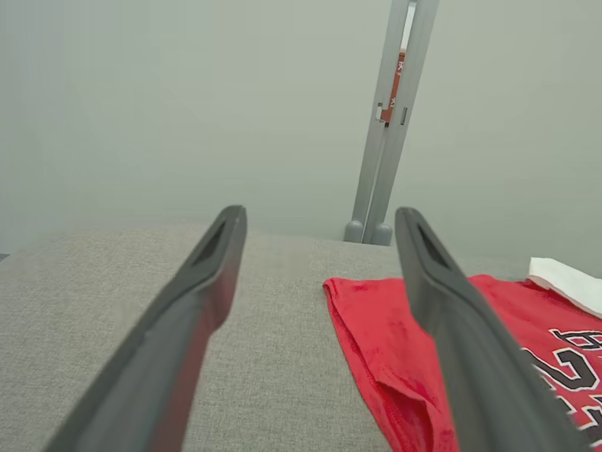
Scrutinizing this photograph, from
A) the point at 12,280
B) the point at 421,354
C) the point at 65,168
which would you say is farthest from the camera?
the point at 65,168

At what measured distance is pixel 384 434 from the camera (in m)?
0.27

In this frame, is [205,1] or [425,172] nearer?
[205,1]

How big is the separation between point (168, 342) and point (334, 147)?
0.71m

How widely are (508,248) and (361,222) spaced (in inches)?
13.98

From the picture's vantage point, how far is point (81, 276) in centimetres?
38.5

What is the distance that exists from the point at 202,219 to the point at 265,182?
163 mm

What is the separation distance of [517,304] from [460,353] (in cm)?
39.2

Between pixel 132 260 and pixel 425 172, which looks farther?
pixel 425 172

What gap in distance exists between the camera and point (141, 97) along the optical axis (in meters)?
0.69

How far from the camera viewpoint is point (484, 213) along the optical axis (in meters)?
0.82

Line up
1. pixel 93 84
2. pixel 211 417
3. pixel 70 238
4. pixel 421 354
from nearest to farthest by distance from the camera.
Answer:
pixel 211 417
pixel 421 354
pixel 70 238
pixel 93 84

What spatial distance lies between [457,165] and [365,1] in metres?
0.37

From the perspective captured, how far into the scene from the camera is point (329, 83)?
2.252 feet

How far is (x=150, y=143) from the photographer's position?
73.6 cm

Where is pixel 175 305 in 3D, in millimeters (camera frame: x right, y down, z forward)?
(-24, 15, 74)

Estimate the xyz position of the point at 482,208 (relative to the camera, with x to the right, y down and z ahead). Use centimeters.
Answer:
(40.2, -3.9, 81.3)

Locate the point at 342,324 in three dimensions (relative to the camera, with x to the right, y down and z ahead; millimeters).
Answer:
(39, 90, 351)

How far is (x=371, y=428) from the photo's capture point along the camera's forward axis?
0.27m

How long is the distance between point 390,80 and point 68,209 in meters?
0.72

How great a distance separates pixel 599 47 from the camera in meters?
0.65

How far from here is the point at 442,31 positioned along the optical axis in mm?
641

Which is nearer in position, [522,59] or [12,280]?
[12,280]
